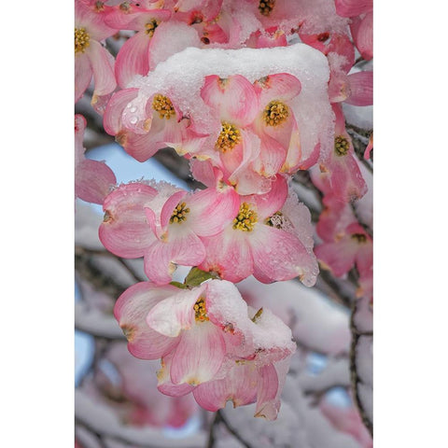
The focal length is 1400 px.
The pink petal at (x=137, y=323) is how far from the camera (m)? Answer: 0.687 metres.
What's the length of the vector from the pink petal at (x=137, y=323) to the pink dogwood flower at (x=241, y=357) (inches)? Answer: 2.1 inches.
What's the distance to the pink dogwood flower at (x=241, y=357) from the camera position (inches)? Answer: 26.6 inches.
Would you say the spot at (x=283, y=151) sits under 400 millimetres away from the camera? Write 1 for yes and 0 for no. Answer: 0
